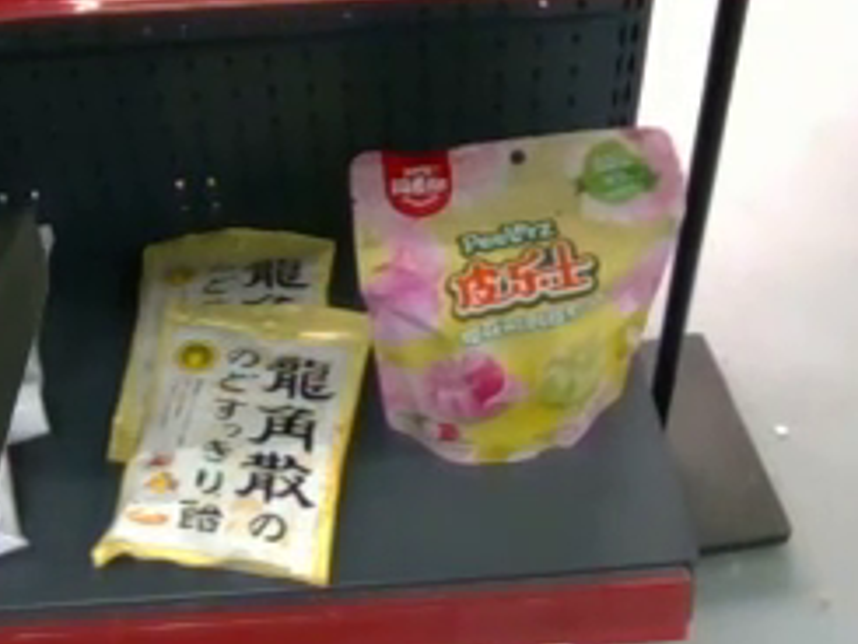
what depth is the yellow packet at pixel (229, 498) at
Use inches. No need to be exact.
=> It's 26in away.
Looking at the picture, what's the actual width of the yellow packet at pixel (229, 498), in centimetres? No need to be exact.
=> Approximately 12cm.
